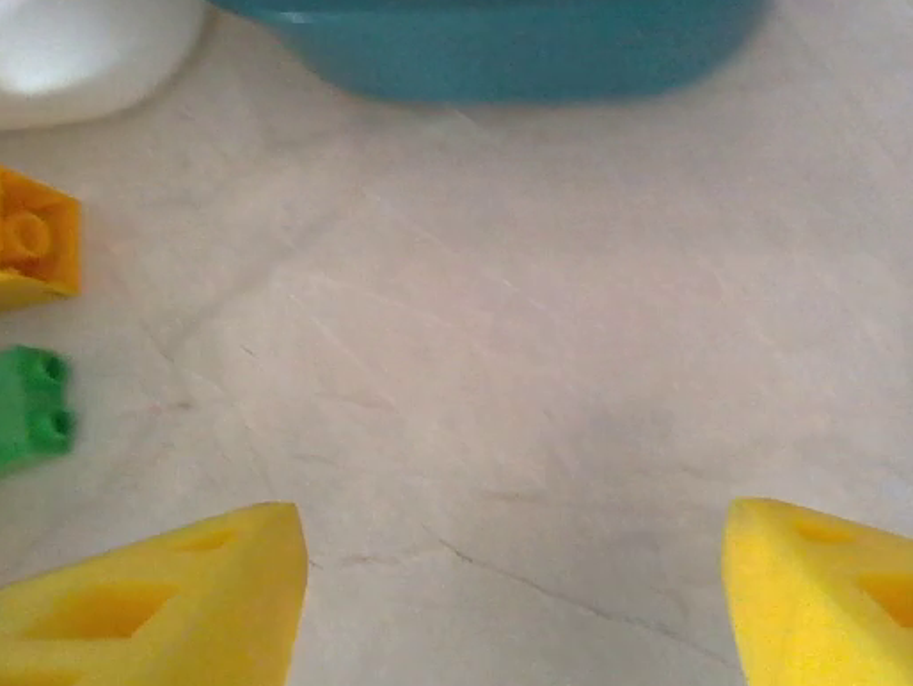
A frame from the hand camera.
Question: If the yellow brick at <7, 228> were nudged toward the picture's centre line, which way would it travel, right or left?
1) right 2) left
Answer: 1

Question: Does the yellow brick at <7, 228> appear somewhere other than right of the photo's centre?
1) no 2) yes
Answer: 2

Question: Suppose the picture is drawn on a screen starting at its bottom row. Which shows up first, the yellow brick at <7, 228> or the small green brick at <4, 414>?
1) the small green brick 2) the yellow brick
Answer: 1

